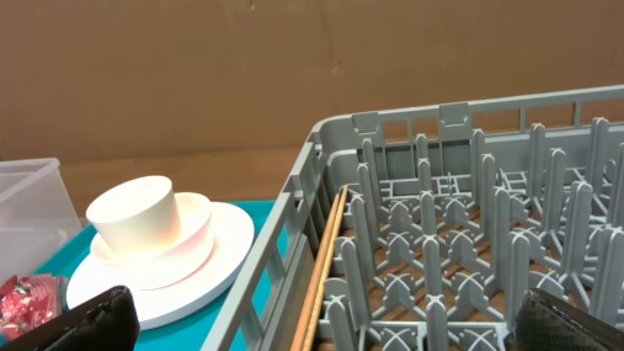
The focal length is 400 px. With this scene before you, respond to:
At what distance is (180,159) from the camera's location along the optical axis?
0.73 meters

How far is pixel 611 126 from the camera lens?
0.39 meters

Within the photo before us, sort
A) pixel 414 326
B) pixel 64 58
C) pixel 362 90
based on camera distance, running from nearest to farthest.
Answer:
pixel 414 326, pixel 362 90, pixel 64 58

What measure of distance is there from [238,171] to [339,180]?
226 millimetres

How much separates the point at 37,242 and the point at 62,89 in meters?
0.41

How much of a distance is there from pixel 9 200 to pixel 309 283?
343mm

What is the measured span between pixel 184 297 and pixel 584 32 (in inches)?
21.96

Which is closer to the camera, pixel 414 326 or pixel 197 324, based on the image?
pixel 414 326

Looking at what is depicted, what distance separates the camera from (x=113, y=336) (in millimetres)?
88

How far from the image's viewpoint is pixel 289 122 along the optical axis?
2.171 ft

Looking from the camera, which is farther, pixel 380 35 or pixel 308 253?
pixel 380 35

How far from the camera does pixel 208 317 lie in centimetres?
36.1

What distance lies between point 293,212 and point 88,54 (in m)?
0.59

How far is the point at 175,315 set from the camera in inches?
13.91

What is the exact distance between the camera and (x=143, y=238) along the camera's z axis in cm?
37.1

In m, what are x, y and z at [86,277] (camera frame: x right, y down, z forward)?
(-0.228, 0.103, 0.413)

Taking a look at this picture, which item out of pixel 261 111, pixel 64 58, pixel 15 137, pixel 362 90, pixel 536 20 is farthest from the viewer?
pixel 15 137

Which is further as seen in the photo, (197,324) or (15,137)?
(15,137)

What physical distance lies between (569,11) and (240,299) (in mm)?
520

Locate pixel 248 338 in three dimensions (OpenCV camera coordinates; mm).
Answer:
(-38, 96, 241)

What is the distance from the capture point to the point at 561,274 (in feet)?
1.01

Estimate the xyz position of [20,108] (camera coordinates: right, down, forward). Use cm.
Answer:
(-60.1, -13.7, 83.1)

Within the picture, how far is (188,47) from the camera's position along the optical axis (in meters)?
0.65
